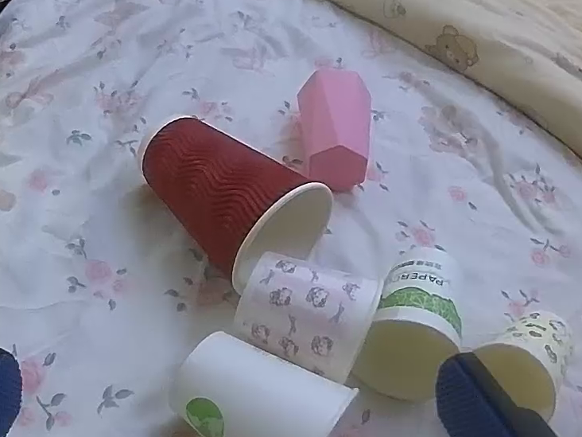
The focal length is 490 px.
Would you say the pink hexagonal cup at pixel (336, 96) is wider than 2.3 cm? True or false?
true
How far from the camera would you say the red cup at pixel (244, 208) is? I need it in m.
From the viewpoint of this photo, the red cup at pixel (244, 208) is 0.280 m away.
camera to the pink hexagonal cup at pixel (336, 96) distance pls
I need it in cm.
The pink hexagonal cup at pixel (336, 96) has a depth from the camera of 39.9 cm.
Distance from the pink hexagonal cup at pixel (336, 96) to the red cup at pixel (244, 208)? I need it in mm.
The real-world distance between the red cup at pixel (244, 208) and the pink hexagonal cup at pixel (336, 96) is approximately 174 mm.
